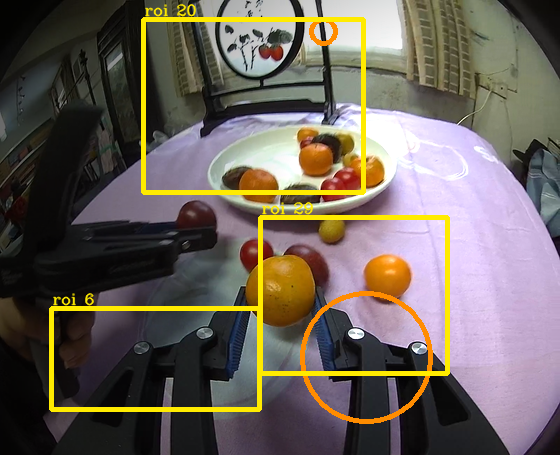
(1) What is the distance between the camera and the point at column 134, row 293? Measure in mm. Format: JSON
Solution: {"value_mm": 188}
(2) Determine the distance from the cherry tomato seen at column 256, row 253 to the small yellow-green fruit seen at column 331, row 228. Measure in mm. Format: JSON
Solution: {"value_mm": 71}
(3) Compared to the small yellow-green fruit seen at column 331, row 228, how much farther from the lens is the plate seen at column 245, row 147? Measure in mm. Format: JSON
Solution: {"value_mm": 150}
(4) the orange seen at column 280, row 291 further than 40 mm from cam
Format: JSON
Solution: {"value": true}
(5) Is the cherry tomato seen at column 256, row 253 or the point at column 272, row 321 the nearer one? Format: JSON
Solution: {"value": "point at column 272, row 321"}
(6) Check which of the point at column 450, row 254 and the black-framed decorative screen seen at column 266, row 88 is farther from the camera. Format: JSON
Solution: {"value": "black-framed decorative screen seen at column 266, row 88"}
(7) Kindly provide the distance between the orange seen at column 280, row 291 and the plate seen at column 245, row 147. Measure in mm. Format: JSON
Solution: {"value_mm": 310}
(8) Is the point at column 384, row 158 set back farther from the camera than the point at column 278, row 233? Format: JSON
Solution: {"value": true}
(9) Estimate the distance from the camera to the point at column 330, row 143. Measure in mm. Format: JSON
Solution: {"value_mm": 277}
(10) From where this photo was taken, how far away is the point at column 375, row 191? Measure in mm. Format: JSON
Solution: {"value_mm": 194}
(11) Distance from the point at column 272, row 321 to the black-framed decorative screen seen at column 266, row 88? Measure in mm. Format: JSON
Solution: {"value_mm": 539}
